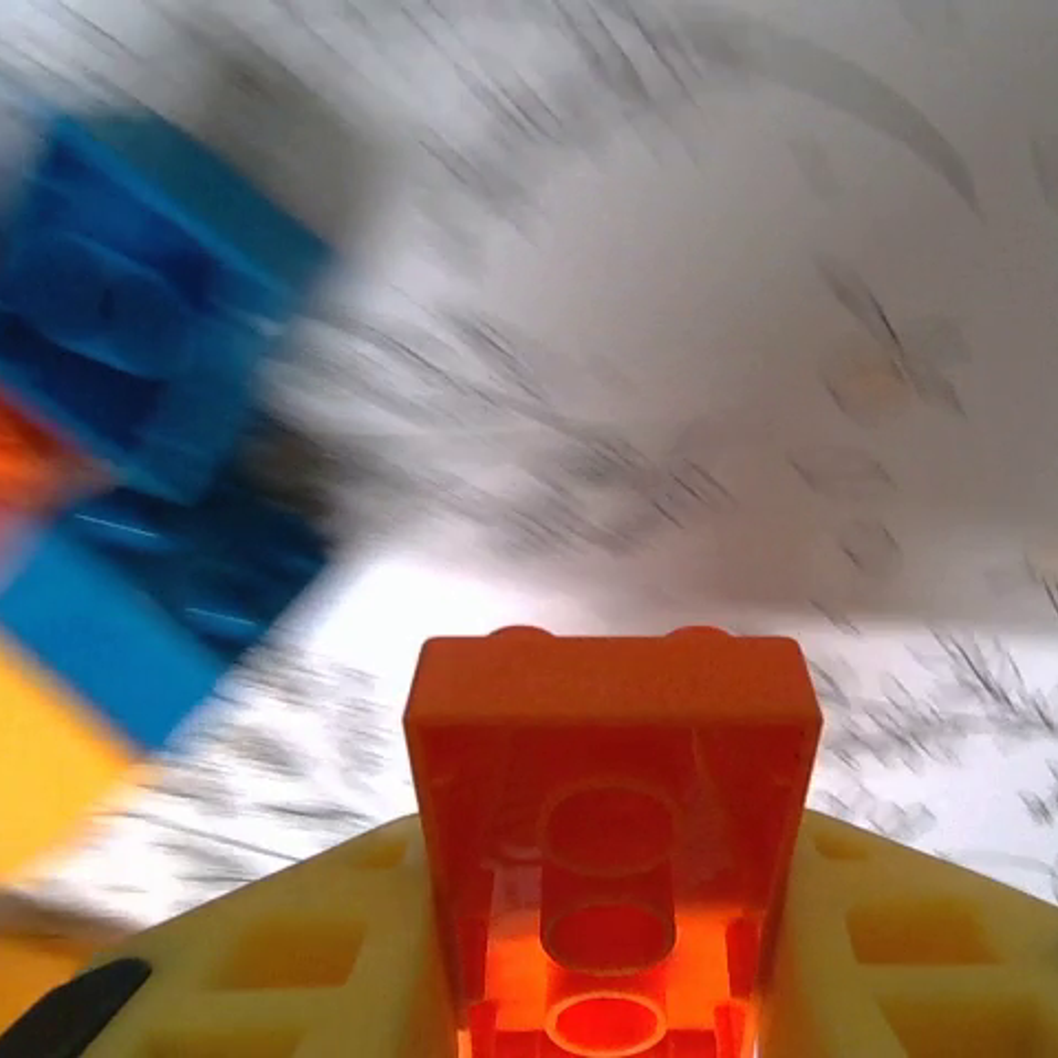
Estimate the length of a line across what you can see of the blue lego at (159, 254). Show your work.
Physical size ≈ 3.8 cm
Endpoints: (62, 432), (214, 156)
Size in pixels = √((214 - 62)² + (432 - 156)²) = 315 px
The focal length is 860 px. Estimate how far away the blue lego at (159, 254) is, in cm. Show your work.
Depth = focal length × physical size / size in pixels = 860 × 3.8 / 315 = 10.4 cm
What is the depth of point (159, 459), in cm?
10.5
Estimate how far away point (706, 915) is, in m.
0.072
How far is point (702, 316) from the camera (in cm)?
10.6
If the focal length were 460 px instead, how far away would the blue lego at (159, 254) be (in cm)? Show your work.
Depth = focal length × physical size / size in pixels = 460 × 3.8 / 315 = 5.5 cm
